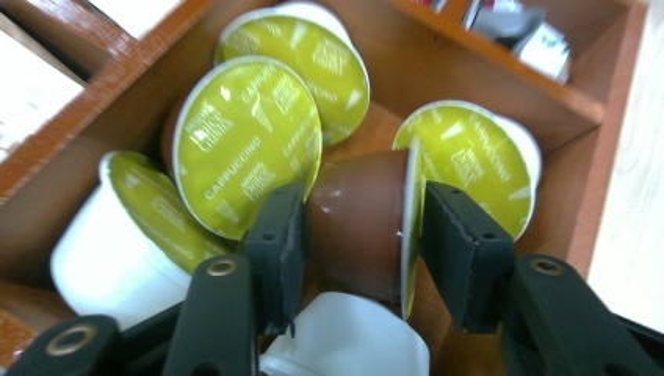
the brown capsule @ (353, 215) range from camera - 83 mm
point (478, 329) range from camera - 73 mm
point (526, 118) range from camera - 118 mm
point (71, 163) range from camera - 80 mm
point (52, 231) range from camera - 84 mm
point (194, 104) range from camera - 82 mm
